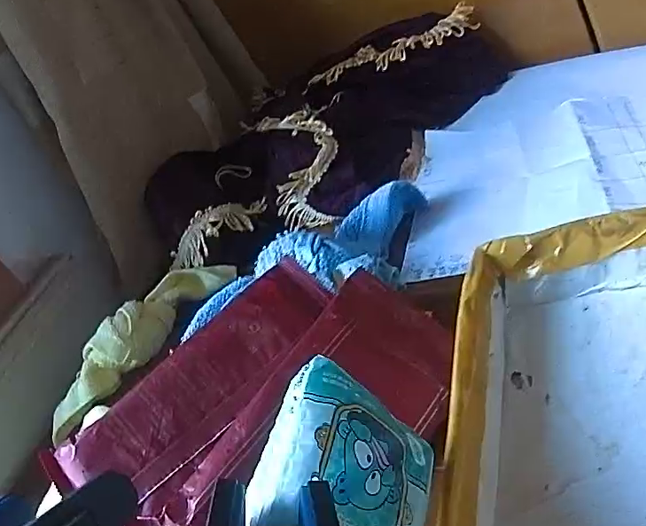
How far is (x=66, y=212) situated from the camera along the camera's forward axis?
50.8 cm

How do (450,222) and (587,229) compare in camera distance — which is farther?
(450,222)

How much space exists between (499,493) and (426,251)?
7.75 inches

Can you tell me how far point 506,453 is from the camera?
0.220 m

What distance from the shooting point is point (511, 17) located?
1.793ft

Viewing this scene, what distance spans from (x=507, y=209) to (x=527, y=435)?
191 millimetres

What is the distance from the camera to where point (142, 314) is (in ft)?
1.363

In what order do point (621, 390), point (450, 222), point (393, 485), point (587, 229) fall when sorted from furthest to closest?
1. point (450, 222)
2. point (587, 229)
3. point (621, 390)
4. point (393, 485)

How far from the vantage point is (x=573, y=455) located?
202 millimetres

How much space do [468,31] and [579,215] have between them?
12.06 inches

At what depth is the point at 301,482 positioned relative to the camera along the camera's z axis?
11.8cm

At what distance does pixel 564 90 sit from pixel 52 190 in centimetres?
51.1

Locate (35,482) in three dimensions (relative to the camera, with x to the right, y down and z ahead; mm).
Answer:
(-225, 168, 361)

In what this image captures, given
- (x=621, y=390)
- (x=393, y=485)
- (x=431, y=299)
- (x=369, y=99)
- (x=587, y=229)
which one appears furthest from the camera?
(x=369, y=99)

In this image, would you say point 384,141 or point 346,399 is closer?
point 346,399

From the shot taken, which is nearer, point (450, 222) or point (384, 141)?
point (450, 222)

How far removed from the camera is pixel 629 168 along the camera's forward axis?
34.1 cm

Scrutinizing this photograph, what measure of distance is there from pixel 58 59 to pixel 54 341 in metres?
0.254

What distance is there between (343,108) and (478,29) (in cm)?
20.7

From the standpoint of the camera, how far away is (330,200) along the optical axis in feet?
1.518

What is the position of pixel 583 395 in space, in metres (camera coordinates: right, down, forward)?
(0.119, 0.055, 0.222)

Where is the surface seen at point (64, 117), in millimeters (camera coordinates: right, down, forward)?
(-214, -131, 417)

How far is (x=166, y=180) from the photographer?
493 millimetres
